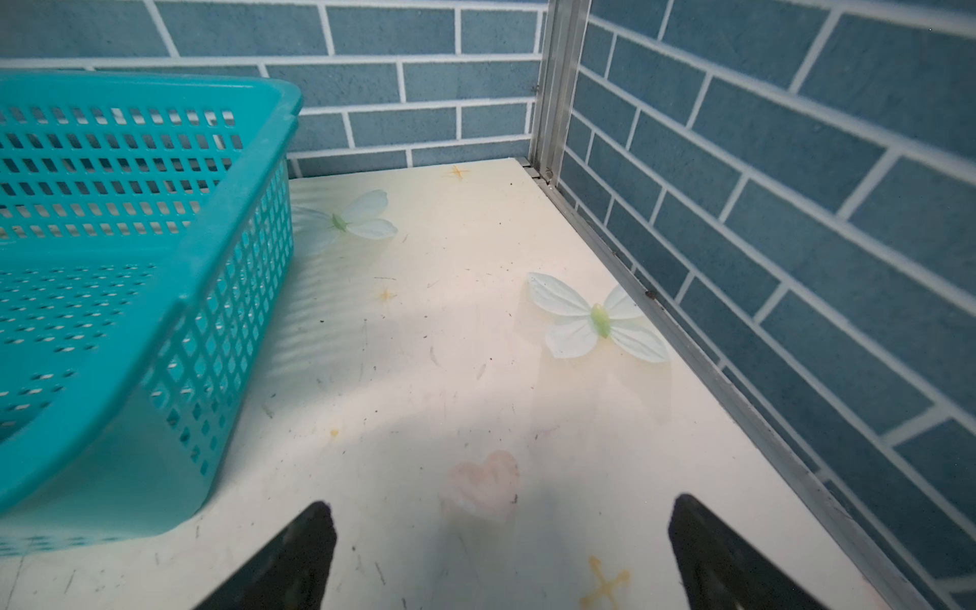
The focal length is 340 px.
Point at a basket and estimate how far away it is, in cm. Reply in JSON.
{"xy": [147, 217], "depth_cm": 25.7}
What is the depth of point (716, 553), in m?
0.07
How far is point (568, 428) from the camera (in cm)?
20.2
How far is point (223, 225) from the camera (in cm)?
13.1
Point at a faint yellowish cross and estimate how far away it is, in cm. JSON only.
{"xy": [625, 577], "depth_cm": 15.6}
